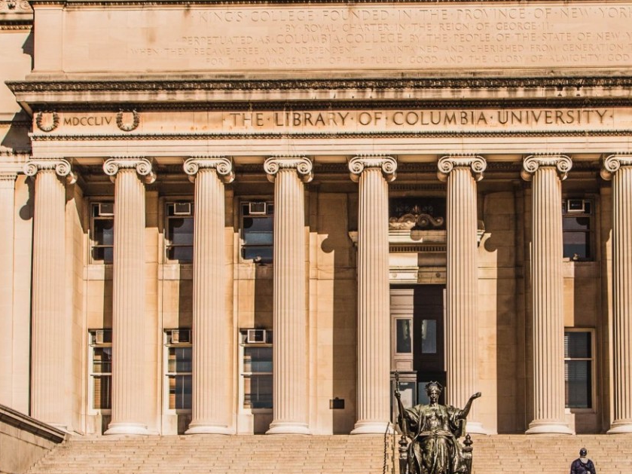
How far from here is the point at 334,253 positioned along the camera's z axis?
5510 centimetres

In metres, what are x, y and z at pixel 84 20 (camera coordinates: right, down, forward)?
(-7.06, -6.61, 54.13)

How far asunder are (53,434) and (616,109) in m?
18.8

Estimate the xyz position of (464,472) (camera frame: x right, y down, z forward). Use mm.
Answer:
(3048, 4833, 35923)

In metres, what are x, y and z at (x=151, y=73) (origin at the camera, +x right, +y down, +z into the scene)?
(-4.93, -4.90, 52.93)

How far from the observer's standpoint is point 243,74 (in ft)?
171

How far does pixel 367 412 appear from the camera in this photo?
5064cm

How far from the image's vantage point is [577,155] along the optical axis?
169 feet

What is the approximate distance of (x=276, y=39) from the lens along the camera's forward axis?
53352mm

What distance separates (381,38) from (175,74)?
6.38 m

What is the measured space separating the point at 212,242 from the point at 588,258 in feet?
39.1

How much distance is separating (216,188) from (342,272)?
5.25m

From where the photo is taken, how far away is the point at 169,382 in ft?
179

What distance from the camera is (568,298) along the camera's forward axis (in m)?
54.3

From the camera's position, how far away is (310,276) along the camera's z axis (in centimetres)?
5478

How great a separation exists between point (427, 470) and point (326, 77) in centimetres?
1852

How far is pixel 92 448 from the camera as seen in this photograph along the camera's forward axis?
4834 centimetres

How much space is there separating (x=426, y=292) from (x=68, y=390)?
11.4m
